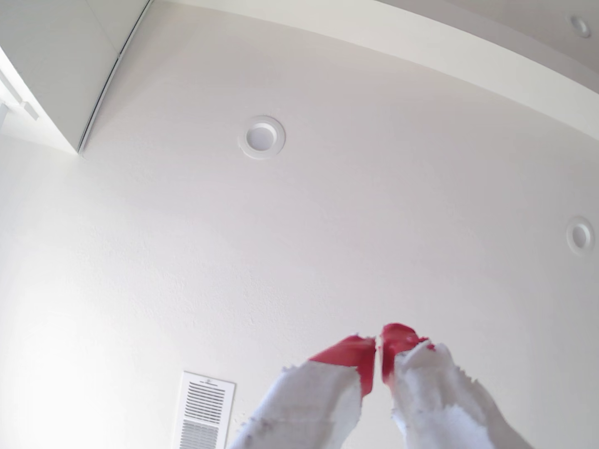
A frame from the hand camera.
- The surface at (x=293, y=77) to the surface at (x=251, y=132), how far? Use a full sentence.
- The estimated distance from the surface at (x=251, y=132) to the surface at (x=293, y=77) is 14.1 centimetres.
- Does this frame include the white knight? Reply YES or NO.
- NO
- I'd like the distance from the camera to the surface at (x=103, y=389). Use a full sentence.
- The photo places the surface at (x=103, y=389) at a depth of 81.9 centimetres.
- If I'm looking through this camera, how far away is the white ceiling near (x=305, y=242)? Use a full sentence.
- The distance from the camera to the white ceiling near (x=305, y=242) comes out to 90.0 centimetres.
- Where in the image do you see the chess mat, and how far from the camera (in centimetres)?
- I can't tell, because I don't see any chess mat.
